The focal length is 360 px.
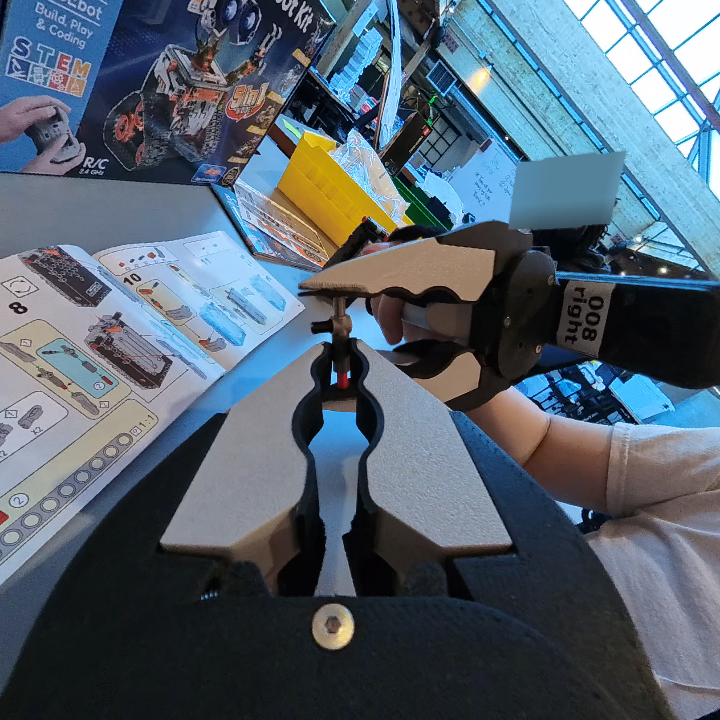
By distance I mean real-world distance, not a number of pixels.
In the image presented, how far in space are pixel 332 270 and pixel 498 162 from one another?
4.196 m

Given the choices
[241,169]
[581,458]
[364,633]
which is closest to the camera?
[364,633]

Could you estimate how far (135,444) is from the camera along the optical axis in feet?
0.593

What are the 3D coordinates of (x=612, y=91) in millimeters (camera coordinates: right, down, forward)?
(3302, -3517, 5102)

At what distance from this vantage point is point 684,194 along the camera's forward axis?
5.317m

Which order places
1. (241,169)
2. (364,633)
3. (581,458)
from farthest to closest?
(241,169) → (581,458) → (364,633)

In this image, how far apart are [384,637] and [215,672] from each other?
0.88 inches

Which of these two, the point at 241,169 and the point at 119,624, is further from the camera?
the point at 241,169

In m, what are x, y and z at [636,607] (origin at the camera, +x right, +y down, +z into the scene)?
(0.214, 0.194, 0.282)

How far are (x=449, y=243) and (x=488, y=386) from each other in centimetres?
8.8

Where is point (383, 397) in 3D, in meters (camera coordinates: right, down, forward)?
(0.006, 0.011, 0.101)

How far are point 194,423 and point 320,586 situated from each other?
0.420ft

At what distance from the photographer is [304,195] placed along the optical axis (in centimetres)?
65.0

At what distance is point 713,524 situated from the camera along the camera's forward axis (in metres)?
0.309

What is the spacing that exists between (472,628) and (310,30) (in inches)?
20.05

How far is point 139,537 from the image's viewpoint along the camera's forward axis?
0.062 meters

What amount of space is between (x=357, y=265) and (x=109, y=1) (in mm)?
246

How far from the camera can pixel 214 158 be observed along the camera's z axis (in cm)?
42.3

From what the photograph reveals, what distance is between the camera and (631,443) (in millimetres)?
371

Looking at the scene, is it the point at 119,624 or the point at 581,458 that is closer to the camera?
the point at 119,624

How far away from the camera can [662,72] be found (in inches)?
213.63

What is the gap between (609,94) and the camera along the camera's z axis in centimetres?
511.4
